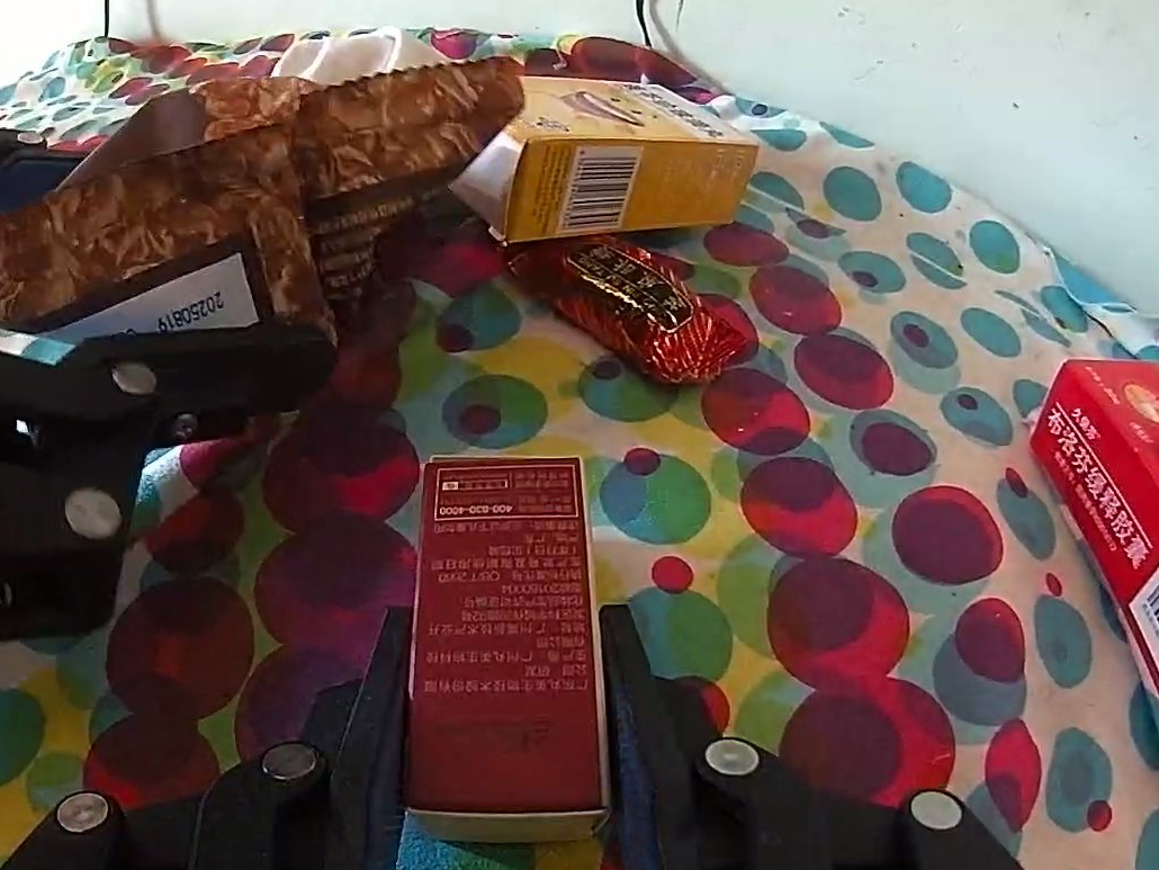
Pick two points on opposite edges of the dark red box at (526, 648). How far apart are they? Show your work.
Actual size ≈ 2.8 cm
Endpoints: (413, 648), (599, 648)
Size in pixels = 599 − 413 = 186 px
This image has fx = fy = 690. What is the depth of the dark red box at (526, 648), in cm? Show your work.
Depth = focal length × actual size / size in pixels = 690 × 2.8 / 186 = 10.4 cm
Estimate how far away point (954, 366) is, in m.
0.175
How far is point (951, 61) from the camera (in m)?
0.197
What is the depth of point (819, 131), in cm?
23.3
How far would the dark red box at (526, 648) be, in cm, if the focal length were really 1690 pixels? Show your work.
Depth = focal length × actual size / size in pixels = 1690 × 2.8 / 186 = 25.4 cm
